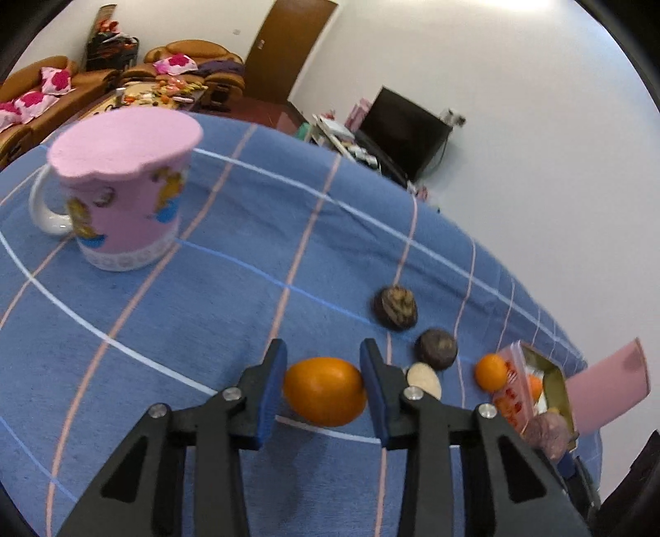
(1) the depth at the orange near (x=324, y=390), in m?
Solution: Roughly 0.105 m.
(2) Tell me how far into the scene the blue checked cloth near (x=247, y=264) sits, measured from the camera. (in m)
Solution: Roughly 0.177 m.
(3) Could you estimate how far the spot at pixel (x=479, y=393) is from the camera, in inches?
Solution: Roughly 8.0 in.
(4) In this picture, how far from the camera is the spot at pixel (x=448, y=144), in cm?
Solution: Roughly 125.8 cm.
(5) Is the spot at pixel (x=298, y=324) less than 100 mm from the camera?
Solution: No.
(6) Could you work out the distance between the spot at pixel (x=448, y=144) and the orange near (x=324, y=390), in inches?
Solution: Roughly 65.3 in.
